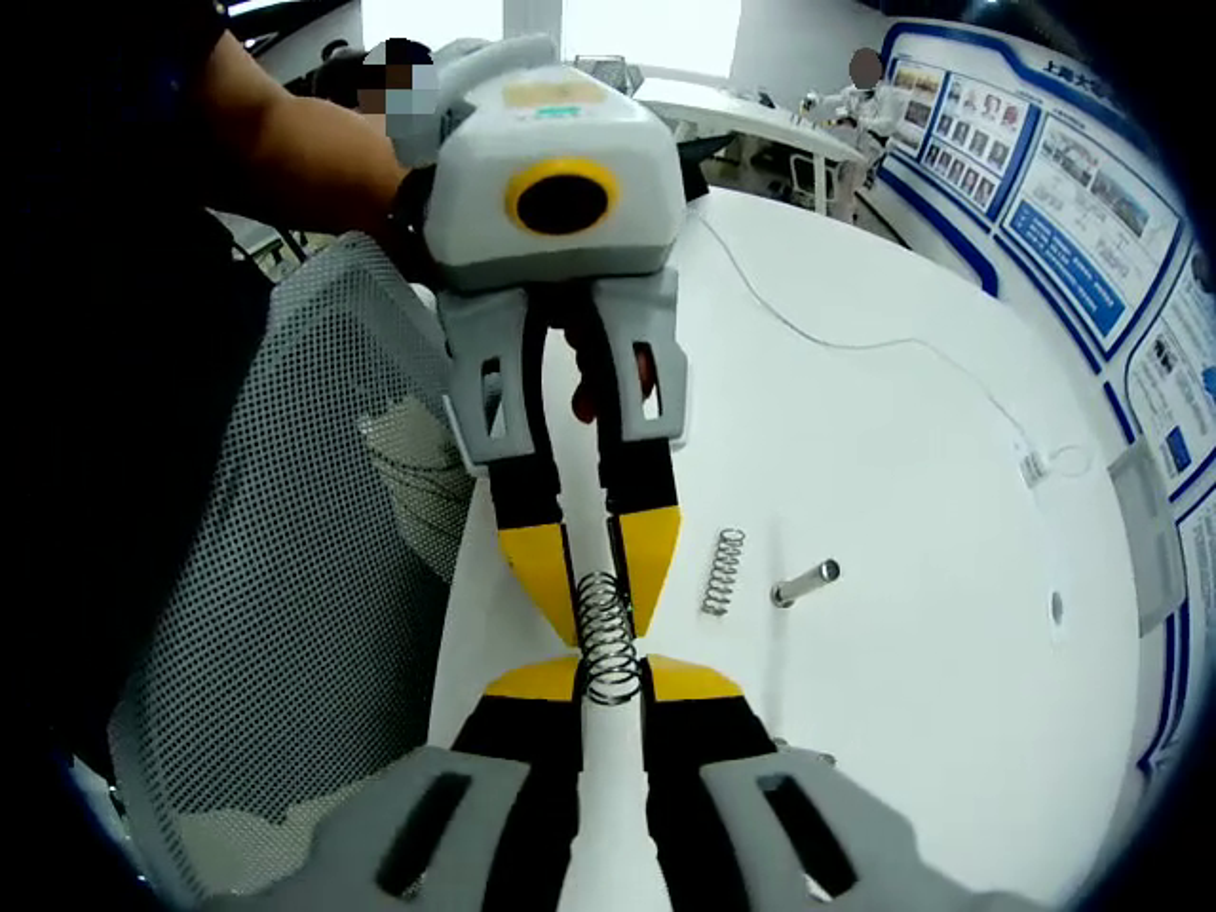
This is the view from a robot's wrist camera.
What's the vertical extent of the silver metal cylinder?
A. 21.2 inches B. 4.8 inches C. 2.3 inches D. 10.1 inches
C
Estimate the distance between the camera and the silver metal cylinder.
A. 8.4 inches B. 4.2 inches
A
